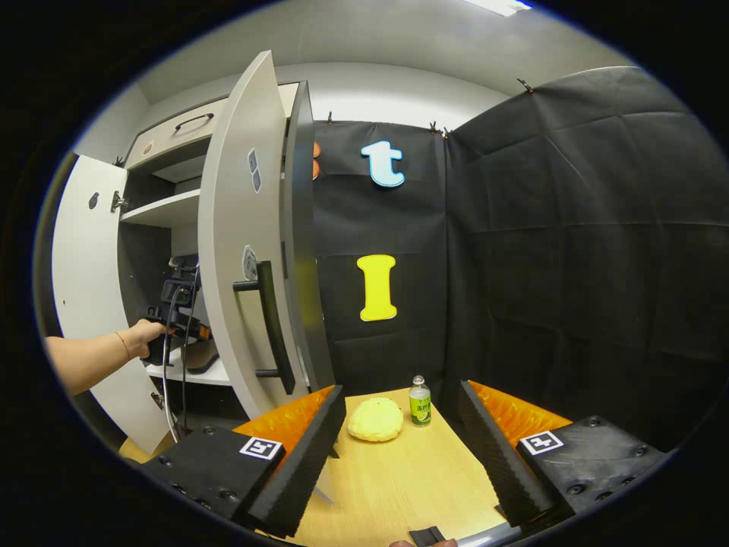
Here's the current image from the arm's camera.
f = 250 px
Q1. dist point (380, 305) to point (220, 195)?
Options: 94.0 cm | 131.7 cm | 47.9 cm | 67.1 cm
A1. 94.0 cm

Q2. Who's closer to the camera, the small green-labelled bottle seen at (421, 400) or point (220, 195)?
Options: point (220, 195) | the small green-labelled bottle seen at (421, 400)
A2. point (220, 195)

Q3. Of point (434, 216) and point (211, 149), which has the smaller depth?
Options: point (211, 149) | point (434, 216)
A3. point (211, 149)

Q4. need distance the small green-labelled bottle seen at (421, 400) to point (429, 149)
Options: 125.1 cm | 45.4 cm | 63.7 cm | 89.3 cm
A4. 125.1 cm

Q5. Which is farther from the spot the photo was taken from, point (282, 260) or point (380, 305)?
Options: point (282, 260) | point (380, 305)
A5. point (380, 305)

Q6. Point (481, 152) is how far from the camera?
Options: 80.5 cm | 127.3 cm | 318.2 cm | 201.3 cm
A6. 80.5 cm

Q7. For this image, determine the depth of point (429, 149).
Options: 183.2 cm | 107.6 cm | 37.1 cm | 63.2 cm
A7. 107.6 cm

